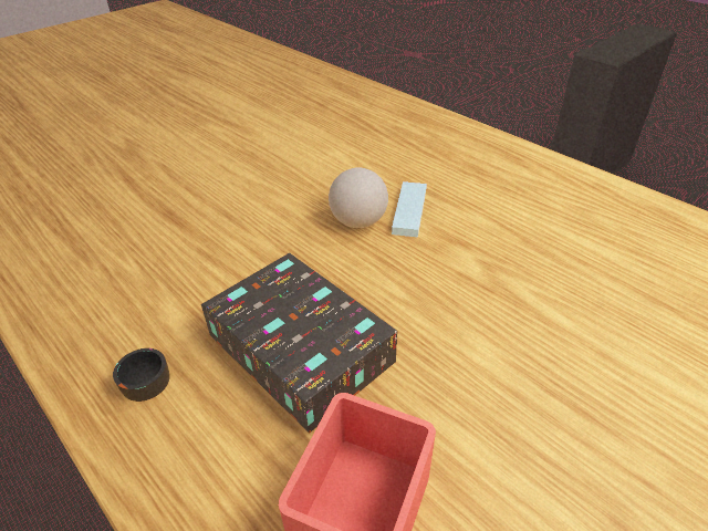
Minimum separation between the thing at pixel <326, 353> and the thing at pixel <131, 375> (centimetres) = 4.6 centimeters
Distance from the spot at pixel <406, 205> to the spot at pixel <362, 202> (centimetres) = 7.9 centimeters
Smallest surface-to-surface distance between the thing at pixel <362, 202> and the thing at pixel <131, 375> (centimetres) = 23.2 centimeters
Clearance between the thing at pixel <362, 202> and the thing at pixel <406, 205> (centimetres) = 1.4 centimeters
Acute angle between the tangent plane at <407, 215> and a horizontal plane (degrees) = 0°
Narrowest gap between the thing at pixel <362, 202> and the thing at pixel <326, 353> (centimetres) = 8.9 centimeters
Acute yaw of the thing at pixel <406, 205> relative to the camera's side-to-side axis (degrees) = 79°
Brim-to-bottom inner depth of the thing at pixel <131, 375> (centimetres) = 1.4 centimeters
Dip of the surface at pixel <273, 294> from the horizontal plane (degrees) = 0°
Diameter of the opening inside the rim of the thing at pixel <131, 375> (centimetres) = 3.6 centimeters
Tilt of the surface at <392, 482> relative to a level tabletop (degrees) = 0°
